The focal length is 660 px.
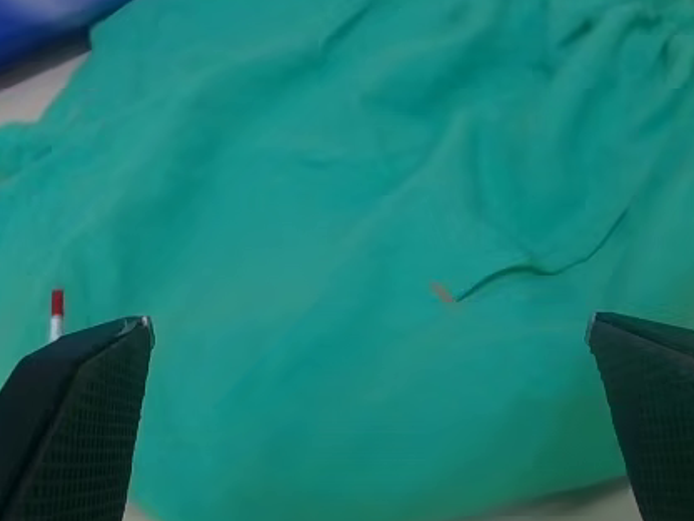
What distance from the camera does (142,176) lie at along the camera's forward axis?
26.6cm

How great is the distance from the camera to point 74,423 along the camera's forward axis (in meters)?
0.07

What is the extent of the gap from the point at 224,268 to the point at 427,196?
7.4cm

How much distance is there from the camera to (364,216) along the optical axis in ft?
0.75

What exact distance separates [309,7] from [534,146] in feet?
0.71

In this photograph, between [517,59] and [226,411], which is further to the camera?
[517,59]

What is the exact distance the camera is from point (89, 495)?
0.07 metres

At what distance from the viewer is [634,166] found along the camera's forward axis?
0.751 feet

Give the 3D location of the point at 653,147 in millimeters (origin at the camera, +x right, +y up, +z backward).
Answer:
(107, 39, -235)

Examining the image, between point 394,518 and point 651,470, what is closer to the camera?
point 651,470

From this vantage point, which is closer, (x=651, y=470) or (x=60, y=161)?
(x=651, y=470)

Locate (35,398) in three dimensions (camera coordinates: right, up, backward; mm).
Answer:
(-34, -15, -69)

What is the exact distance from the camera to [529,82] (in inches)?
11.43

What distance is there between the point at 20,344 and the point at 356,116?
0.17m

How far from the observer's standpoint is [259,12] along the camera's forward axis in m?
0.42

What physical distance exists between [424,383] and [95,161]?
20.5cm

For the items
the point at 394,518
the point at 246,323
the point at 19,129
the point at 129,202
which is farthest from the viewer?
the point at 19,129

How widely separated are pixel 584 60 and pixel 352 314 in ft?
0.56

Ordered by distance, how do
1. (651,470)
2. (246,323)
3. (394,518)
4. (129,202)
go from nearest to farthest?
(651,470) < (394,518) < (246,323) < (129,202)

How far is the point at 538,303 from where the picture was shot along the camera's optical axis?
7.35 inches

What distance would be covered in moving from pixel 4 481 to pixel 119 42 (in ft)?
1.45

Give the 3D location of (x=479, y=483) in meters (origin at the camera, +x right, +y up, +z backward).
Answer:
(0.029, -0.048, -0.141)

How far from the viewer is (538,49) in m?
0.31
